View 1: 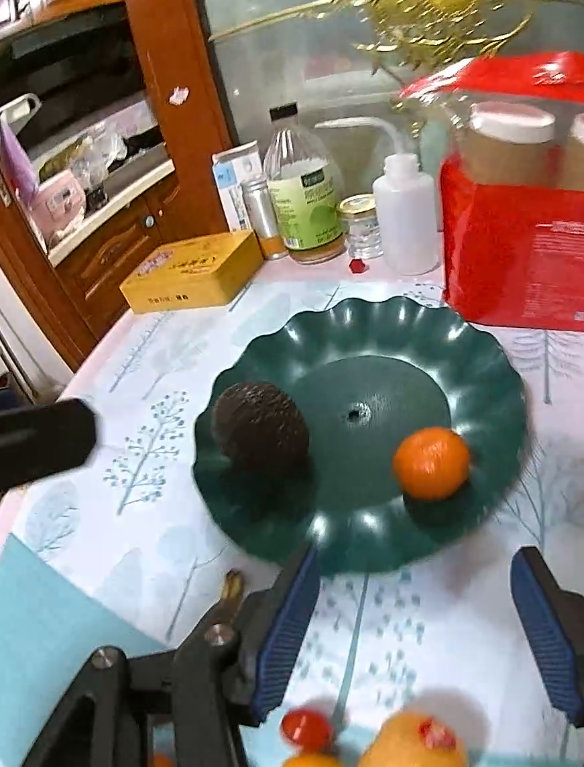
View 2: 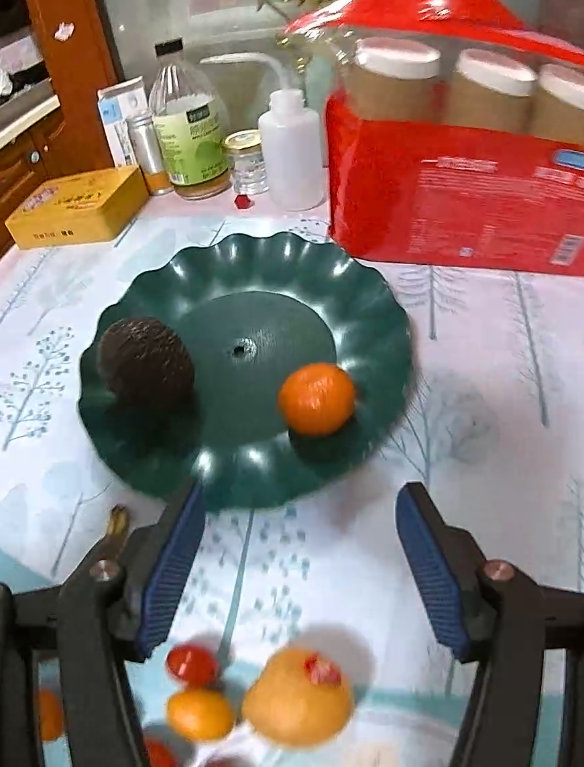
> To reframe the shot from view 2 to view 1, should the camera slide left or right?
left
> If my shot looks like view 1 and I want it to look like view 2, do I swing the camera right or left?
right
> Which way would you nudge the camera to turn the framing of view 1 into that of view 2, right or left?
right
